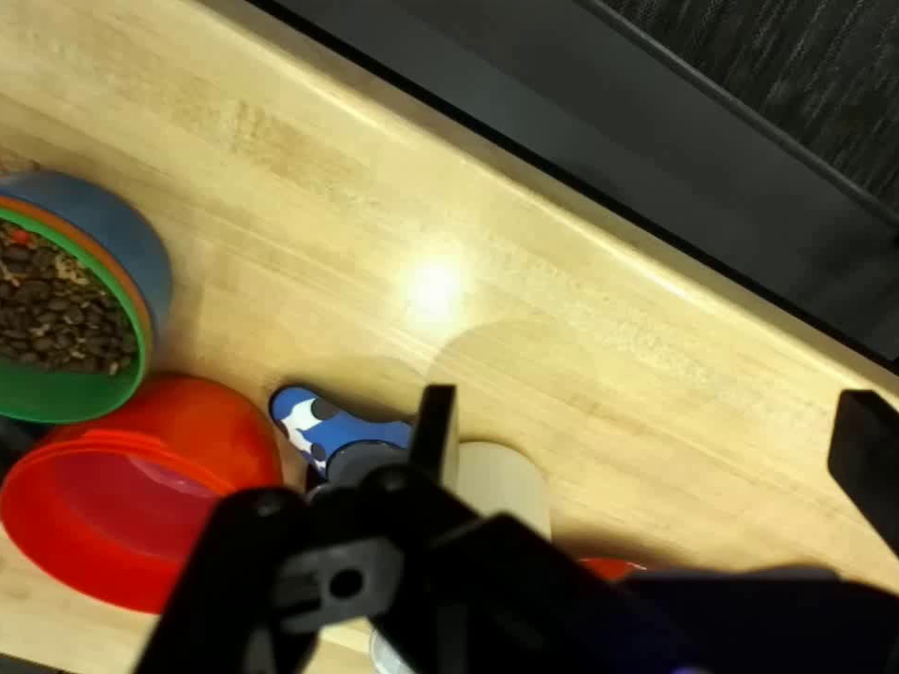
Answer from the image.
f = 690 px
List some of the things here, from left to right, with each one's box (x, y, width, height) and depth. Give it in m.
- blue patterned object: [270, 386, 142, 90]; 0.393 m
- white cup: [369, 442, 183, 232]; 0.398 m

